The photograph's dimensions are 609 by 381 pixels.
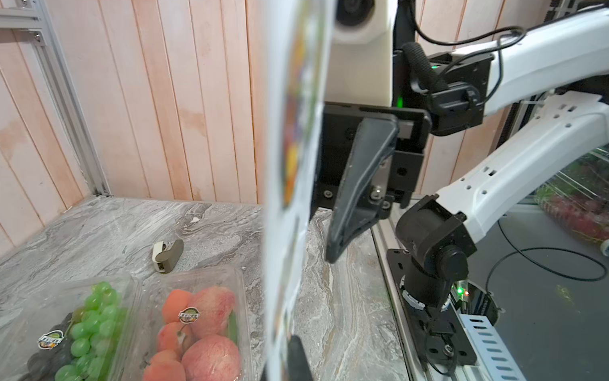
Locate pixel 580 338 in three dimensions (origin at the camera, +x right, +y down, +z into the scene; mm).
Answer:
(366, 185, 382)

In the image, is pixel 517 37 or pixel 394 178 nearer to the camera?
pixel 394 178

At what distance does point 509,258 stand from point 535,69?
34.4 centimetres

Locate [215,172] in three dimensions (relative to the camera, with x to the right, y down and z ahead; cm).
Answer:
(-23.2, -4.2, 68.4)

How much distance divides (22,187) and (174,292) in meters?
0.467

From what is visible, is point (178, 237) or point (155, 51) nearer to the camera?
point (178, 237)

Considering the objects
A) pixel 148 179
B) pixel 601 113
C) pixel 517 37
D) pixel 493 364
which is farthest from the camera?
pixel 148 179

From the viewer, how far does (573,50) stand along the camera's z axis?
0.295 metres

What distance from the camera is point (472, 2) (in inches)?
20.67

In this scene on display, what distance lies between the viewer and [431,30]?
1.788 feet

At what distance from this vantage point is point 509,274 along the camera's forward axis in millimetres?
474

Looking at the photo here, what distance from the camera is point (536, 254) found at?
20.49 inches

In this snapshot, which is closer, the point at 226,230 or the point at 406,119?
the point at 406,119

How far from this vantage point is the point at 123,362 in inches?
10.69

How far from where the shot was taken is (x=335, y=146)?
0.176m

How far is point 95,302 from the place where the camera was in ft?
1.041

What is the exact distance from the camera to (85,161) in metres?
0.656

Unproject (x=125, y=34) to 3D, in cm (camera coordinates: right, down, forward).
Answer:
(-38.5, -31.2, 55.8)

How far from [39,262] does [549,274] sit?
89.9 centimetres

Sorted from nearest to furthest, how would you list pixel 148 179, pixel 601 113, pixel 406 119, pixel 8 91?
pixel 406 119 < pixel 601 113 < pixel 8 91 < pixel 148 179

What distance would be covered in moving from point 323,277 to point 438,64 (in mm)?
326

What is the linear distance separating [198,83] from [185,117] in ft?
0.276

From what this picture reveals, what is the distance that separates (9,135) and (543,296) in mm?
992
